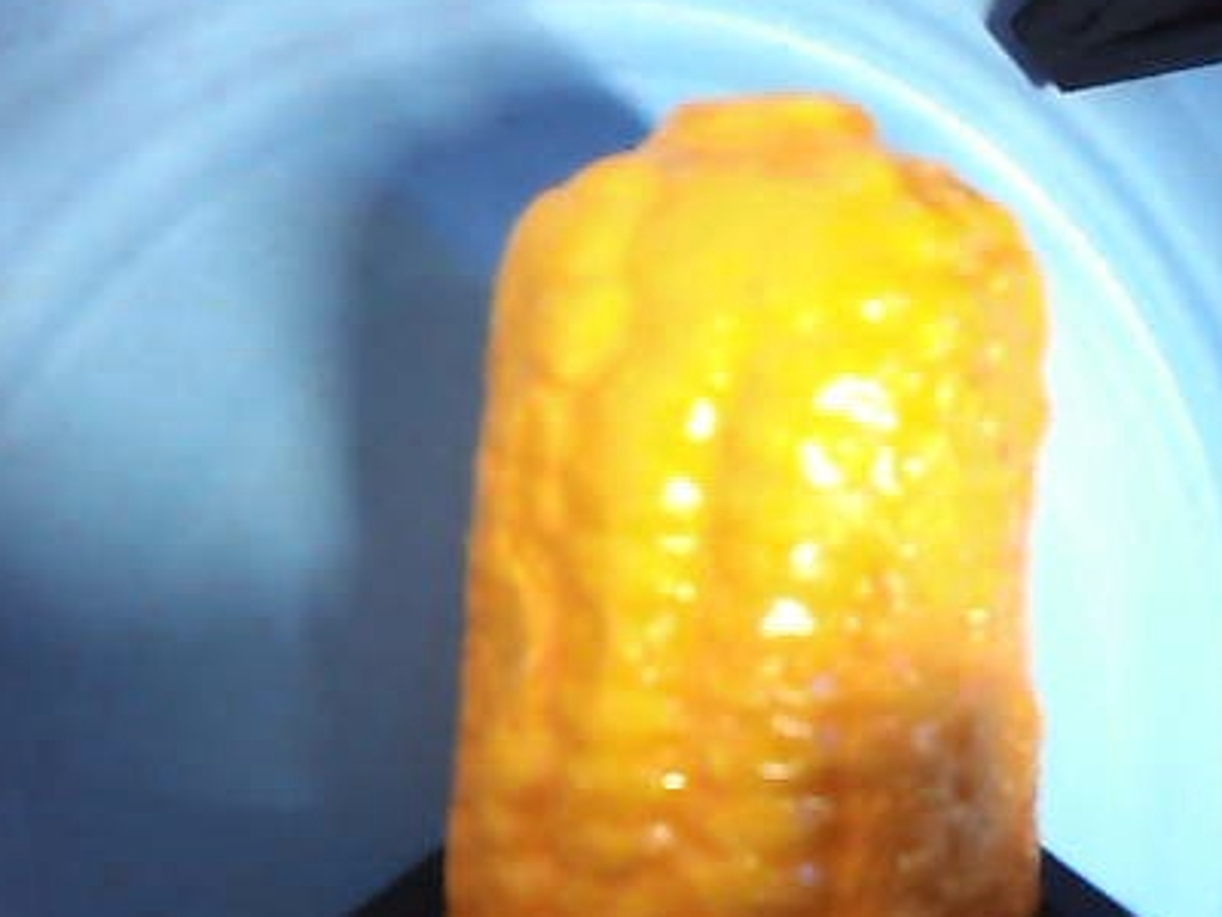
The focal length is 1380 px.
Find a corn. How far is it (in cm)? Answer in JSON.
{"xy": [753, 729], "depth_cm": 10.4}
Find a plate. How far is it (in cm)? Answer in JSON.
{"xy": [154, 123], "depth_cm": 14.1}
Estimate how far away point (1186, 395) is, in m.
0.189
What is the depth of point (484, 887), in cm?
11.5
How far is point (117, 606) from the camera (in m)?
0.148
